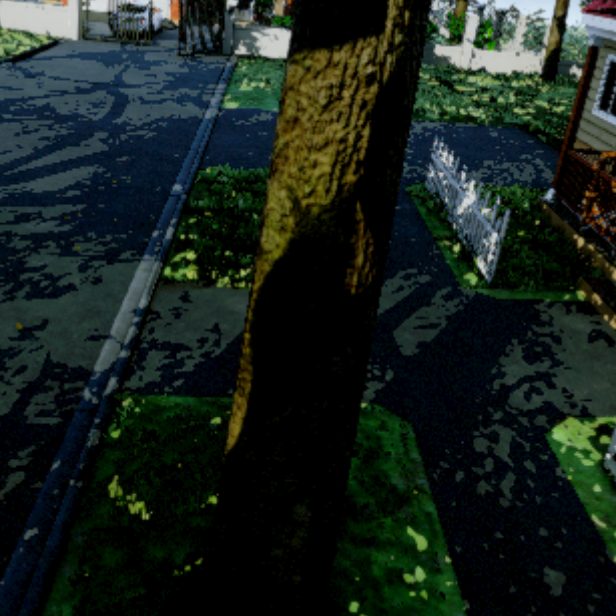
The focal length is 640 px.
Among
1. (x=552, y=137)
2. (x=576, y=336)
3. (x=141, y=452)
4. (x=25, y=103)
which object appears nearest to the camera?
(x=141, y=452)

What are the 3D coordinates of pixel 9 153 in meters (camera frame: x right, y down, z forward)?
(-5.69, -2.96, 11.63)

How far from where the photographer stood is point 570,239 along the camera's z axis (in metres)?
10.0

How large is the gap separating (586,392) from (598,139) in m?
9.79

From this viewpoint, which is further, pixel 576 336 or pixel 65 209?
pixel 65 209

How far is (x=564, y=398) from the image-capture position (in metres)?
6.89

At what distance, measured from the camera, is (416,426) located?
6.24 meters

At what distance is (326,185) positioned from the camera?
3163 millimetres

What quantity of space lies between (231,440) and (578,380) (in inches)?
183

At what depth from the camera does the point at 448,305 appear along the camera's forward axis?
27.3 feet

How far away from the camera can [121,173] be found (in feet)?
37.5

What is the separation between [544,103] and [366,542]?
18.9 m

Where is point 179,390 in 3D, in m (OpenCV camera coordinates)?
(-1.25, 0.74, 6.39)

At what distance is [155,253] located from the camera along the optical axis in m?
8.90

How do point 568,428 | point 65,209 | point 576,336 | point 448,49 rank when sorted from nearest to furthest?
point 568,428 → point 576,336 → point 65,209 → point 448,49

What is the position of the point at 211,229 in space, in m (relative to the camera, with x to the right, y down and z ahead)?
(-1.49, -1.25, 9.73)

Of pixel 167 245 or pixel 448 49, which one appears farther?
pixel 448 49

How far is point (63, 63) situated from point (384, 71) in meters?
20.0

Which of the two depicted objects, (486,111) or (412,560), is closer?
(412,560)

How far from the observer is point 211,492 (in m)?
5.23

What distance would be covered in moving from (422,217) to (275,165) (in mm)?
8018

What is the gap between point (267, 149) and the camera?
44.5ft

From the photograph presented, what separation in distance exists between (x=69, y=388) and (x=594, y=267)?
720 cm
